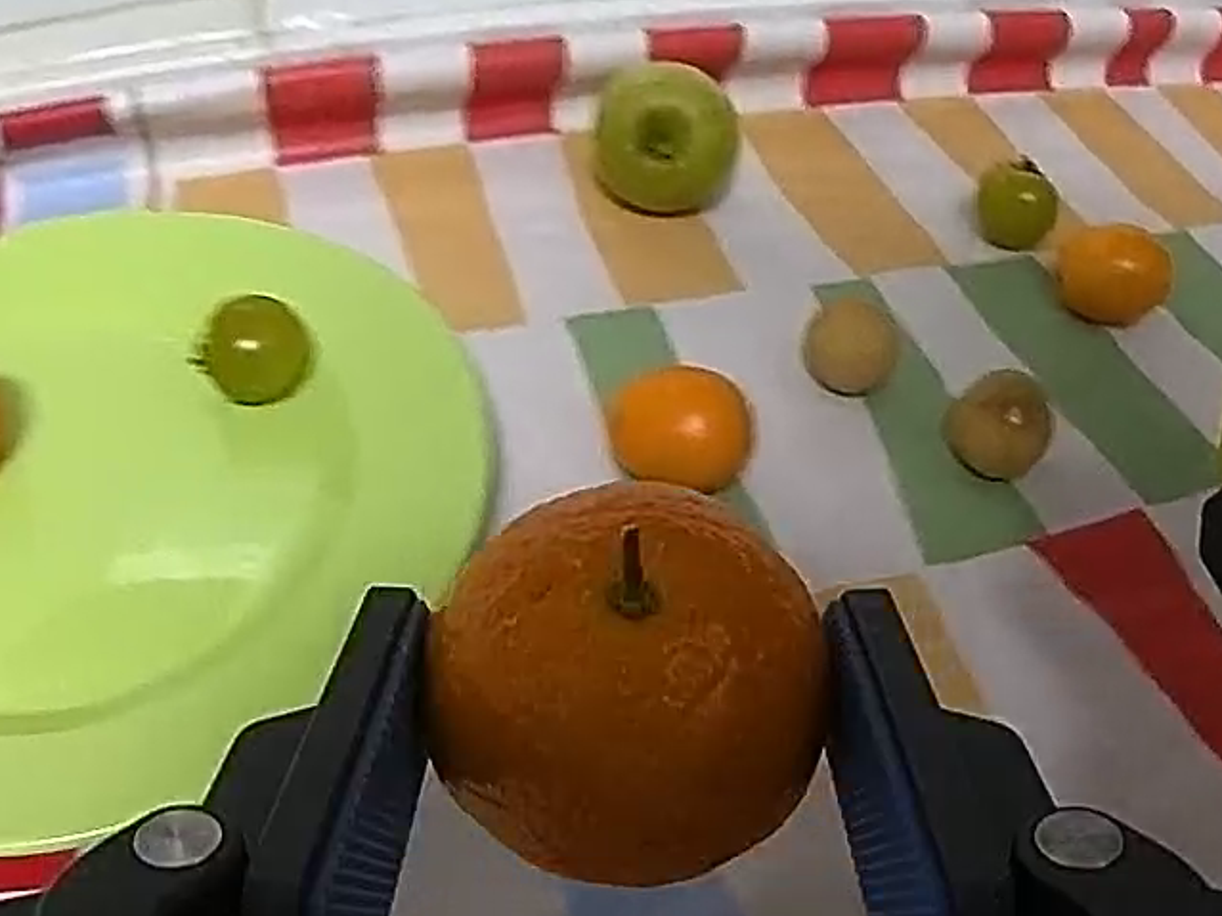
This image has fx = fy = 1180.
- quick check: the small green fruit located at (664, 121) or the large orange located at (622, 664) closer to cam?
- the large orange
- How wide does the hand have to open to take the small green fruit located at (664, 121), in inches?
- approx. 2 in
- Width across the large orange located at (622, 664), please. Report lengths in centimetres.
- approx. 4 cm
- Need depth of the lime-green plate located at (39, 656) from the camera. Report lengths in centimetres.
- approx. 23 cm
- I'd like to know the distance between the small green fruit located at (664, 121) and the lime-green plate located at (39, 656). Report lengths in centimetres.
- approx. 24 cm
